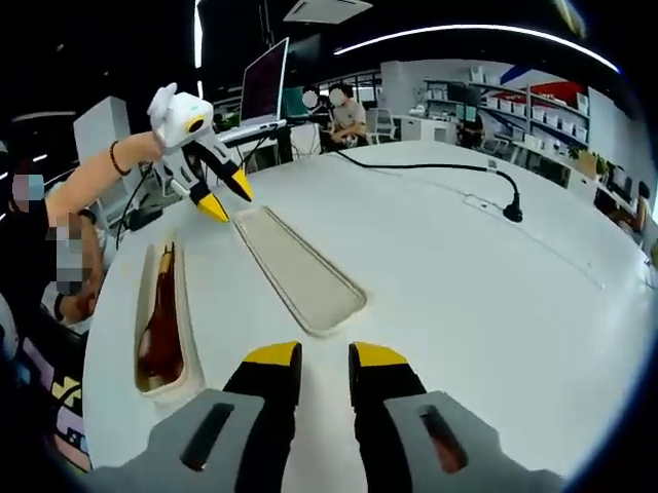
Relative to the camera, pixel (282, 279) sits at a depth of 193 mm.
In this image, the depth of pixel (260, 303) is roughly 172 mm.
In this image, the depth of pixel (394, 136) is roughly 2963 mm.
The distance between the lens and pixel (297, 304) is 168 mm.
